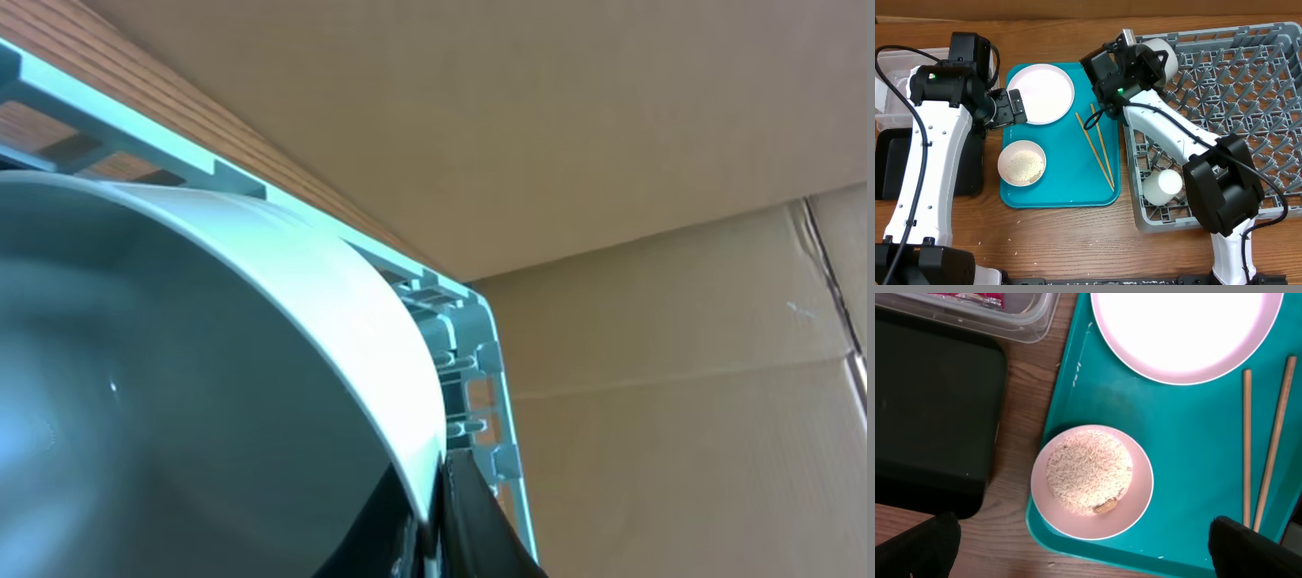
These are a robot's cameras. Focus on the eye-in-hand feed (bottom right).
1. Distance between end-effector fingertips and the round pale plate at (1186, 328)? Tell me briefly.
Around 251mm to the round pale plate at (1186, 328).
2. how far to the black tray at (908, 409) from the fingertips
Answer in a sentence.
I estimate 272mm.
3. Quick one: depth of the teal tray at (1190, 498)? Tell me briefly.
Looks like 313mm.
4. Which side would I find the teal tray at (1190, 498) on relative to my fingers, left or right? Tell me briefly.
Easy: right.
